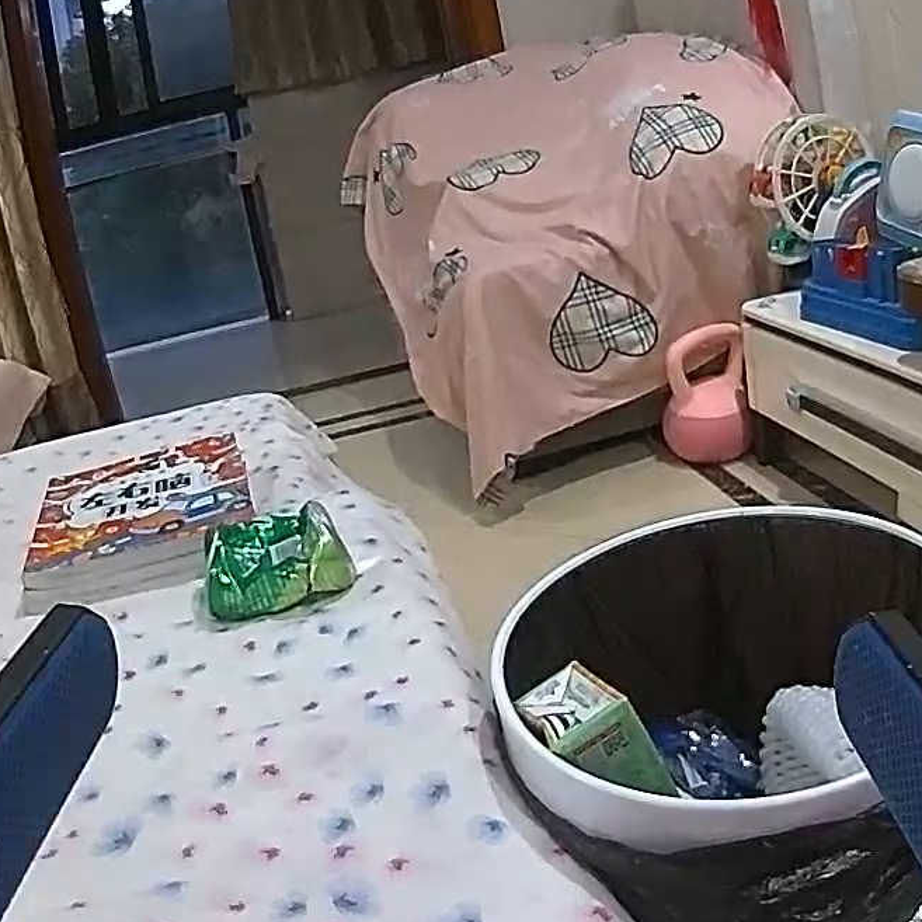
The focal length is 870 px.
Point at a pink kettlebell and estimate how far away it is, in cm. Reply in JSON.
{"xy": [705, 421], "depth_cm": 161.0}
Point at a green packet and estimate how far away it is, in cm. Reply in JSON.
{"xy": [277, 562], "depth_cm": 46.3}
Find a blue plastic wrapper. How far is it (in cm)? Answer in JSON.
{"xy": [705, 758], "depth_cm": 36.7}
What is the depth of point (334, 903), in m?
0.254
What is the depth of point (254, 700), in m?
0.384
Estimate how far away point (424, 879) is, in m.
0.261
